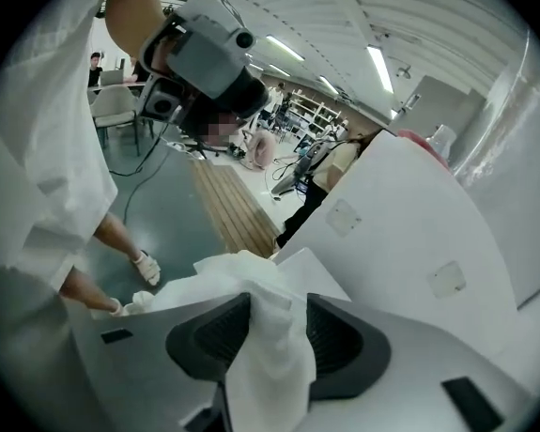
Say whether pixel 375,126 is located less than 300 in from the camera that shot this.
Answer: yes
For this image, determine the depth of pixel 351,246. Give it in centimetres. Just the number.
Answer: 23.6
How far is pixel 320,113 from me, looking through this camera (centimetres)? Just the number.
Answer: 411.7
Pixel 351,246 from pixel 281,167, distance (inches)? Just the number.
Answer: 112.7
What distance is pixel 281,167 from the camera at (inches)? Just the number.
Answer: 113.7
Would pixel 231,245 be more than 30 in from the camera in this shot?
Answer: yes
